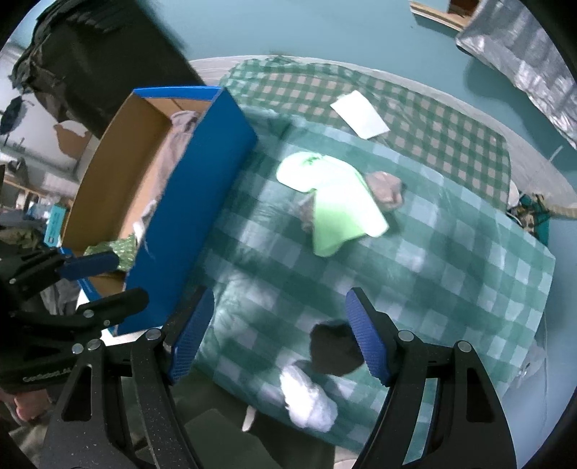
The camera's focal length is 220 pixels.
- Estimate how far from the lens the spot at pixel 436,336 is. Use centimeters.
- 19.8 cm from the camera.
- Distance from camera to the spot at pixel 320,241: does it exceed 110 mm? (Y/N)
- Y
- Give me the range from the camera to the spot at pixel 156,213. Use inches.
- I'd estimate 7.4 in.
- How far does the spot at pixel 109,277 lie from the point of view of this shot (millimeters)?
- 285 mm from the camera.
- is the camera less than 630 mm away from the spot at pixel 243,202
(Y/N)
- Y
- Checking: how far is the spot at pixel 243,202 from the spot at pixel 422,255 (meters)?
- Roughly 0.234 m.
